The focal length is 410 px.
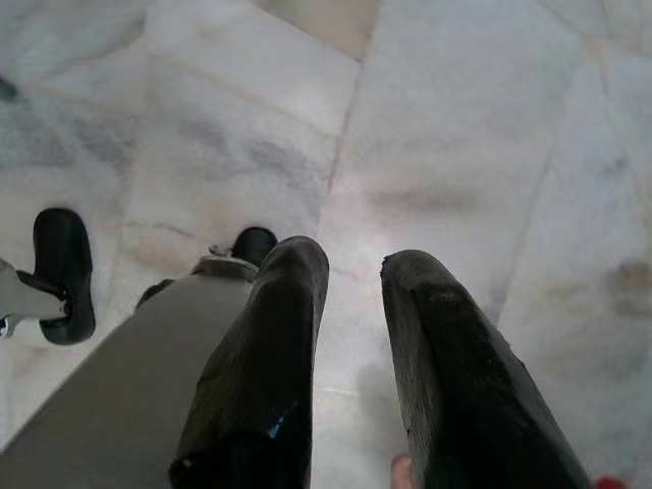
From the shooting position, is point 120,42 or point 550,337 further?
point 550,337

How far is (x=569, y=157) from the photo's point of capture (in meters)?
0.66

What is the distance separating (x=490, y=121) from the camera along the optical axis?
0.64 m

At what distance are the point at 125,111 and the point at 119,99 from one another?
19 mm

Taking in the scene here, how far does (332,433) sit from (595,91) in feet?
2.26

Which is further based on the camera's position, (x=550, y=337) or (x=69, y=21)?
(x=550, y=337)

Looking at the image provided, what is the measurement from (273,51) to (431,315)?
2.007 ft

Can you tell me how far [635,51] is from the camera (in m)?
0.64

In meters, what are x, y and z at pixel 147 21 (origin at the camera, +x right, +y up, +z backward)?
(-0.249, 0.310, -0.580)

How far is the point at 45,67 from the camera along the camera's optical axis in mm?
577

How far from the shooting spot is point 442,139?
24.87 inches

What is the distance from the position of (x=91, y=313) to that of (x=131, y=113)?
0.30 meters

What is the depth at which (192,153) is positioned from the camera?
0.60 metres

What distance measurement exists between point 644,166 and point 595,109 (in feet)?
0.42

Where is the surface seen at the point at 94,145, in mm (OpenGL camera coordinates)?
(-331, 139, -594)

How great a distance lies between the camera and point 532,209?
2.152ft

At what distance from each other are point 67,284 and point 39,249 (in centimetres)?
6.4

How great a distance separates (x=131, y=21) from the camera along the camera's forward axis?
57.8 cm

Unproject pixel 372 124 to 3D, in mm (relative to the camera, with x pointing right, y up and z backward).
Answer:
(74, 176, -621)

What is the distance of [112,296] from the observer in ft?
2.03
